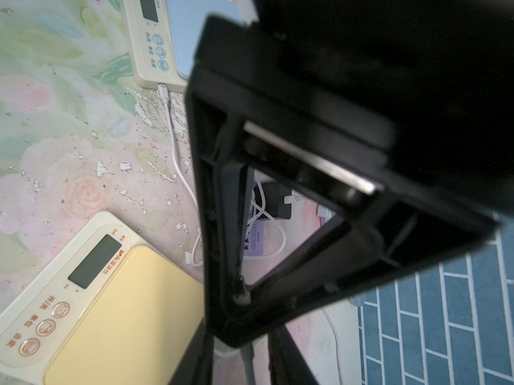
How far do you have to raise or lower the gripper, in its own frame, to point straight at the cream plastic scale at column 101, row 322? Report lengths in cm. down 9.9 centimetres
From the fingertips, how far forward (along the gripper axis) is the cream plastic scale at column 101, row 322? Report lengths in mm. around 70 millimetres
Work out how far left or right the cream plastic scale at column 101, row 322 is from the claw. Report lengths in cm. left 12.8 centimetres
